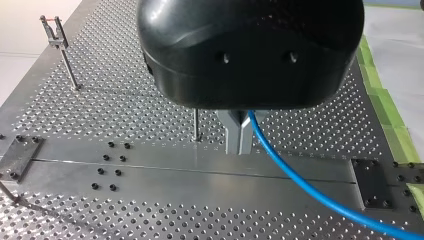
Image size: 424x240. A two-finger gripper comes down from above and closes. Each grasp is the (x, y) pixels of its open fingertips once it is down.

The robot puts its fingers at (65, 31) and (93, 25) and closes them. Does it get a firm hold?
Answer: No

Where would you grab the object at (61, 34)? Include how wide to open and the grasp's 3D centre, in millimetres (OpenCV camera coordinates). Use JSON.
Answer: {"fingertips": [[39, 31], [66, 25]], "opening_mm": 46, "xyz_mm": [-294, -179, 556]}

